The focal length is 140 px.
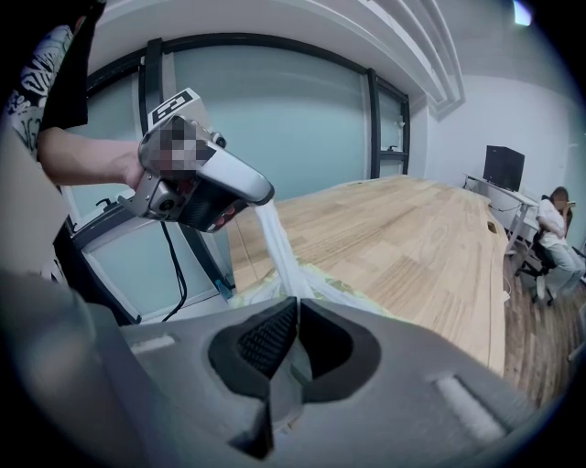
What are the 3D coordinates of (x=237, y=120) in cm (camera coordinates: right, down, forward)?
(-34.5, -66.1, 67.2)

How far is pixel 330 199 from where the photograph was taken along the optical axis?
54.0cm

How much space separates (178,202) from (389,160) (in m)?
2.171

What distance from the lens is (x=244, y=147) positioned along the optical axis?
0.765 metres

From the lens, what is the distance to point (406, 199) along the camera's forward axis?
0.468 m

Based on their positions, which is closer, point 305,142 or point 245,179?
point 245,179

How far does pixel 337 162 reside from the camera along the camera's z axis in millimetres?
1147

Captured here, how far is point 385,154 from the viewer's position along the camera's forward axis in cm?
137.0

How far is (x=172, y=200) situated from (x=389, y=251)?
1.128 ft

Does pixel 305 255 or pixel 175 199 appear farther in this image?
pixel 305 255

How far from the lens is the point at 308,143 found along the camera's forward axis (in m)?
0.950

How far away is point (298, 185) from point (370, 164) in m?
0.925

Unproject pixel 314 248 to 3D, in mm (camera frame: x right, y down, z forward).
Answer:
(40, 37, 278)

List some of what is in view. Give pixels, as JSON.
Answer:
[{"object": "seated person", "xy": [553, 228]}, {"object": "pack", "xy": [331, 282]}, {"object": "glass wall", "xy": [275, 110]}]

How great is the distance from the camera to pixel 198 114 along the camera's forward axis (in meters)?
0.112

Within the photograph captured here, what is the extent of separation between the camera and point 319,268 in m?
0.226

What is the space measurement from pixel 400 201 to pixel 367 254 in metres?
0.382

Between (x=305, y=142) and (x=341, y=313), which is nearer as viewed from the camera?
(x=341, y=313)
